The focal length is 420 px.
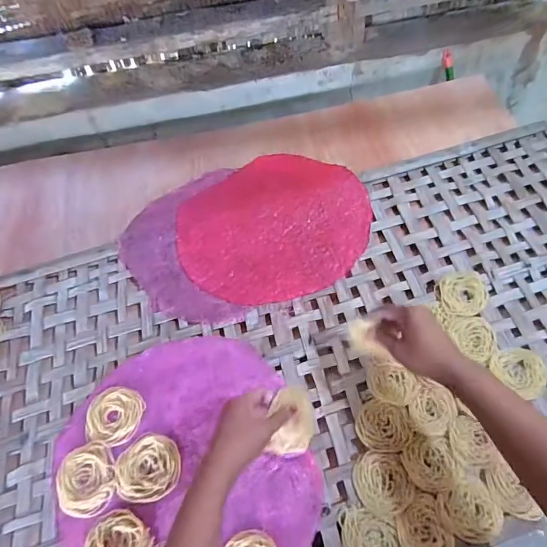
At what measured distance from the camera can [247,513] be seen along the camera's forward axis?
0.569 metres

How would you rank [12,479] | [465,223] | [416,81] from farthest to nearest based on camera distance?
[416,81], [465,223], [12,479]

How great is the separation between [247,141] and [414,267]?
464 millimetres

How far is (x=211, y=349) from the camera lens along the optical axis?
675mm

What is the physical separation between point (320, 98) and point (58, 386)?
829 mm

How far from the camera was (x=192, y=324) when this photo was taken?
27.69 inches

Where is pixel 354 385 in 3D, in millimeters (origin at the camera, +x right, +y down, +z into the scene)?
(121, 162, 626)

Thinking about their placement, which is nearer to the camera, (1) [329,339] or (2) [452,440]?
(2) [452,440]

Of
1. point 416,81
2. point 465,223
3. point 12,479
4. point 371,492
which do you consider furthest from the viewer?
point 416,81

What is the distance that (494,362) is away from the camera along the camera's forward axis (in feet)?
2.018

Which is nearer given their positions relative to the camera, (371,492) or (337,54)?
(371,492)

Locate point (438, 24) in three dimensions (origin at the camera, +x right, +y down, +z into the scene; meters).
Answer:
(0.447, -0.672, 1.069)

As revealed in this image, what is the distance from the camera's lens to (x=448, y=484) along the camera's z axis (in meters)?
0.550

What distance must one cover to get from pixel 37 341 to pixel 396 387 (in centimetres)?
57.0

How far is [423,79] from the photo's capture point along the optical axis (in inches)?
39.95

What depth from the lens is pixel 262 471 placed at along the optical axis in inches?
23.09

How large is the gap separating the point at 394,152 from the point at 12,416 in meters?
0.794

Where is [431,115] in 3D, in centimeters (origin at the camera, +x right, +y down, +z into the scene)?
(35.2, -35.2, 89.5)

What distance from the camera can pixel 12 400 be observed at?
27.00 inches

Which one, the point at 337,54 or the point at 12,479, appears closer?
the point at 12,479

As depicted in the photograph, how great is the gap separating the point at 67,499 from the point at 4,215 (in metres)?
0.568

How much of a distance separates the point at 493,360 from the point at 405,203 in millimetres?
308

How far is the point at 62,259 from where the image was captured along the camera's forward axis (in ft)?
2.649
